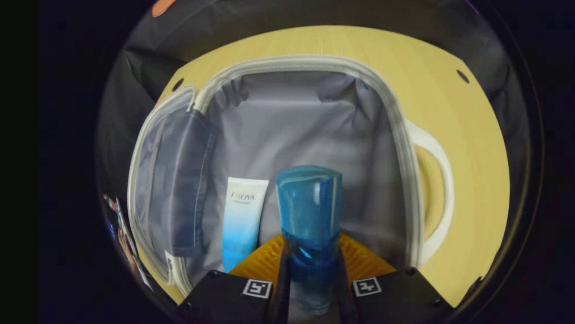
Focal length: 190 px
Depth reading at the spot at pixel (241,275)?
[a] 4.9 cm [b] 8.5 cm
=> [b]
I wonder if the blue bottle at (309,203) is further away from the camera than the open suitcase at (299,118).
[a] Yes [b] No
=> [b]
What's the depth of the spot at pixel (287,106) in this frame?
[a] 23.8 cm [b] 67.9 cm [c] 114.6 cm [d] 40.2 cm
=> [a]
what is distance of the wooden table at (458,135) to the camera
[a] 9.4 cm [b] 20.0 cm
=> [b]
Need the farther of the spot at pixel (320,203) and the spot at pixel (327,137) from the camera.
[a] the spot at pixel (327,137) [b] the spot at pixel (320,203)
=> [a]
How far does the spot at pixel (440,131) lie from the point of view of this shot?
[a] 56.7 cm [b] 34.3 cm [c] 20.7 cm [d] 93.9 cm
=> [c]
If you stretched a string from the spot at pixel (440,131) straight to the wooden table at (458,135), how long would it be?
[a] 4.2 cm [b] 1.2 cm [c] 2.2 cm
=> [a]
